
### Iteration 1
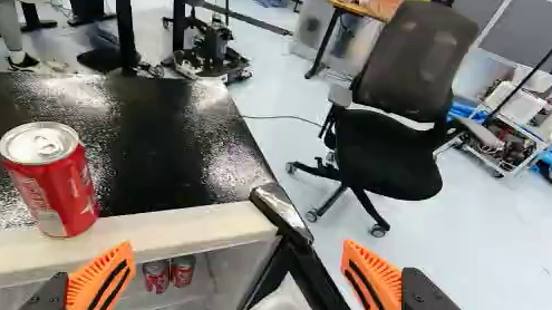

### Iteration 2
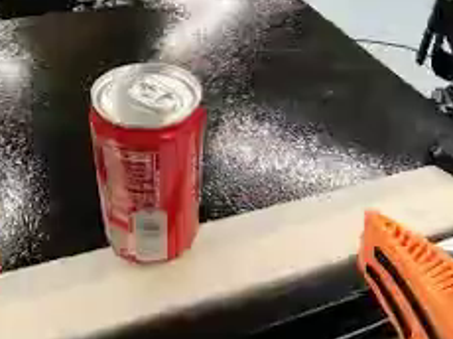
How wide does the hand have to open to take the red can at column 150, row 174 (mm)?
53mm
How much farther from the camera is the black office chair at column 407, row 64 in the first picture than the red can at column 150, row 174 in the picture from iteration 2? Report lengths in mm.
948mm
